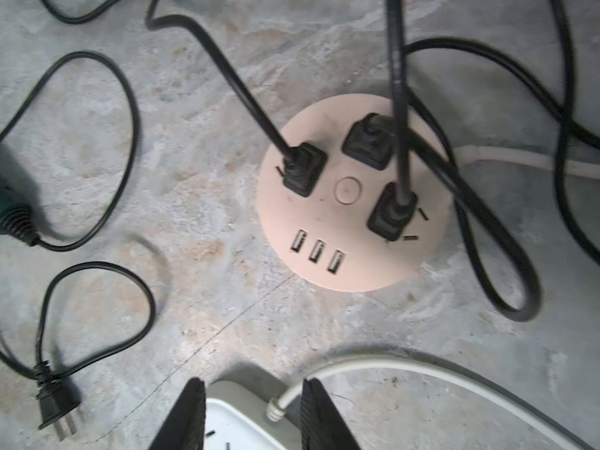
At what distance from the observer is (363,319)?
215 mm

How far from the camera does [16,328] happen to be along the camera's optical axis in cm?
24.9

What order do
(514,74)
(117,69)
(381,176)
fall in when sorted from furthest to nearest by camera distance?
(117,69)
(514,74)
(381,176)

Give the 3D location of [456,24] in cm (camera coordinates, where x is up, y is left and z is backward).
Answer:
(11.7, -9.5, -21.5)

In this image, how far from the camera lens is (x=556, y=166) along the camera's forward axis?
202mm

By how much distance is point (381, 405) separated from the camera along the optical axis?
0.212m

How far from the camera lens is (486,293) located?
20.6 centimetres

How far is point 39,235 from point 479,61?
34.5cm

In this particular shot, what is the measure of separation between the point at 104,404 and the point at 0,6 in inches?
14.37

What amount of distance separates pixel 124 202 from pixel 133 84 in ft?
0.302

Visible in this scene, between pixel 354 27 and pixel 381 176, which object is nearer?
pixel 381 176

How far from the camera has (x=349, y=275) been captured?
189mm

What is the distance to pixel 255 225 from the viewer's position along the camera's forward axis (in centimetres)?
22.6

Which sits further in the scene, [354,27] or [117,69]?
[117,69]

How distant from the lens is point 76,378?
239 millimetres

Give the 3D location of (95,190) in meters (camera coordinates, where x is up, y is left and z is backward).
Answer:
(0.027, 0.172, -0.243)

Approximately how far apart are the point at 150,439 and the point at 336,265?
0.191m

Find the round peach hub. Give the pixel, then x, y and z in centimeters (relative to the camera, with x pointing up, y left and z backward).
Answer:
(352,192), at (1.7, -2.8, -18.8)
